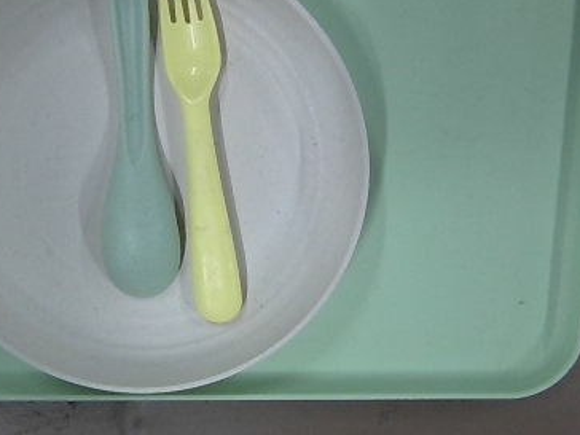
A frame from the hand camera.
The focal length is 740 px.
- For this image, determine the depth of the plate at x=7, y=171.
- 0.325 meters
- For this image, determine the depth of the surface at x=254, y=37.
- 0.329 meters
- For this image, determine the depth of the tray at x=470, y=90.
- 0.347 meters
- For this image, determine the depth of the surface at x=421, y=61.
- 0.343 meters
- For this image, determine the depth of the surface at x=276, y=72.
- 0.333 meters
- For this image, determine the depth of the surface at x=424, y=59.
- 0.343 meters
